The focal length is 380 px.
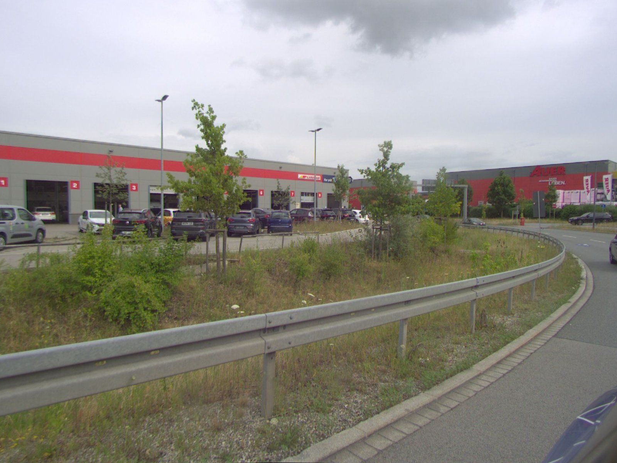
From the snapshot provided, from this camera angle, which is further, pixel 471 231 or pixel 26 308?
pixel 471 231

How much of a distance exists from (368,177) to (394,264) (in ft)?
14.0

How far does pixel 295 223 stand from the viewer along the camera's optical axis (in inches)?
1176

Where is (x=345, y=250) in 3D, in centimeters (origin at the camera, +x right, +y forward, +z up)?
(178, 1900, -91)

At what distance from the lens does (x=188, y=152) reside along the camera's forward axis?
1305cm

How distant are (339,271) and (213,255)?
5.06 metres

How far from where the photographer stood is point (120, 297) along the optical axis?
9996 millimetres

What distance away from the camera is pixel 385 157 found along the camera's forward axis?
782 inches

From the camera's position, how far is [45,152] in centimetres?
2972

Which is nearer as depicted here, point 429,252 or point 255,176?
point 429,252

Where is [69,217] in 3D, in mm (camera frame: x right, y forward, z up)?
(-20211, 31110, 1163)

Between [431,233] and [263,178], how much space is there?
80.4ft

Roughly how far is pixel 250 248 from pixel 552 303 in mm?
10568

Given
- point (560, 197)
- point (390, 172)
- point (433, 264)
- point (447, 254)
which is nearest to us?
point (390, 172)

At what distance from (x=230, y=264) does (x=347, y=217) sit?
20890mm

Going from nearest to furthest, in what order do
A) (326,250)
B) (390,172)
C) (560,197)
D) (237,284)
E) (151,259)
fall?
(151,259) < (237,284) < (326,250) < (390,172) < (560,197)

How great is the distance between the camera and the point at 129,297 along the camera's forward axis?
9.95 meters

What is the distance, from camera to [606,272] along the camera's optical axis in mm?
13689

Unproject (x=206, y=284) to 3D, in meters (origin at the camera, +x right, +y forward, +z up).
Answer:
(-3.43, 12.60, -1.70)

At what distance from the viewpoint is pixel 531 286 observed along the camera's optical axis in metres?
10.6

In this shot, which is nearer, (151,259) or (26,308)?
(26,308)

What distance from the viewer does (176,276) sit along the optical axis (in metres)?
11.5

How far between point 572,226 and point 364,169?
1426 inches
